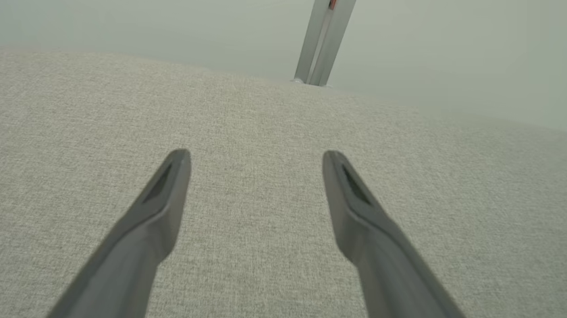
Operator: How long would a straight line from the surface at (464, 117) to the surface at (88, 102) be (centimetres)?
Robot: about 46.8 centimetres
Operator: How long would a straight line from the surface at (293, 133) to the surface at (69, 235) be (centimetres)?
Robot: about 21.0 centimetres
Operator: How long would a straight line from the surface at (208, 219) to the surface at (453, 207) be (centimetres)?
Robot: about 20.6 centimetres
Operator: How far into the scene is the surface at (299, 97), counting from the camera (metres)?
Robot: about 0.406 metres
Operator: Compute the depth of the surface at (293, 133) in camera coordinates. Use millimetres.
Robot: about 327 millimetres
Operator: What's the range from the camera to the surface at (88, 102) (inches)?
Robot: about 11.5 inches
